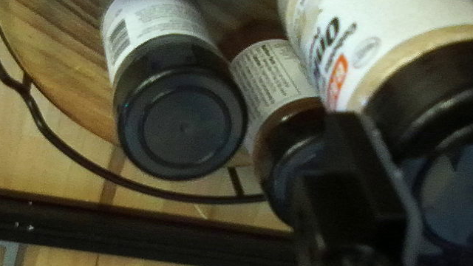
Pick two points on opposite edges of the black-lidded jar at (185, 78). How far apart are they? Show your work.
Real size: about 3.9 cm
Opposite edges: (113, 90), (229, 71)
Size in pixels = sqrt((229 - 113)^2 + (90 - 71)^2) = 118 px
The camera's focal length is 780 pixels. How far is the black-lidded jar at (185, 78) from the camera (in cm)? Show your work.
Depth = focal length * real size / size in pixels = 780 * 3.9 / 118 = 25.8 cm
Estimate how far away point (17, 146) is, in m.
0.405
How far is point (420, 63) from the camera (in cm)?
15.8
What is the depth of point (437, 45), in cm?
16.1
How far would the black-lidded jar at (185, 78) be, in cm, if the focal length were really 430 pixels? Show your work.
Depth = focal length * real size / size in pixels = 430 * 3.9 / 118 = 14.2 cm
